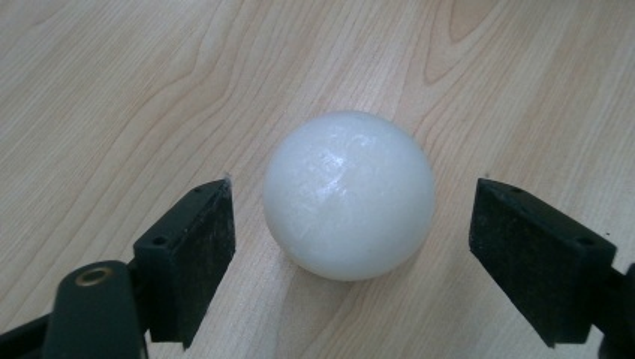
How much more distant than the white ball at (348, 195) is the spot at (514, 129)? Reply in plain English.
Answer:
Depth difference is 3.8 centimetres.
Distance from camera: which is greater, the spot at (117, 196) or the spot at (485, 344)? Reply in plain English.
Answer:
The spot at (117, 196) is the more distant one.
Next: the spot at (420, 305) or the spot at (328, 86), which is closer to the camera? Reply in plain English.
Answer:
The spot at (420, 305) is nearer.
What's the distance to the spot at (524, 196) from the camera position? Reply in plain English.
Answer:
It's about 8.4 centimetres away.
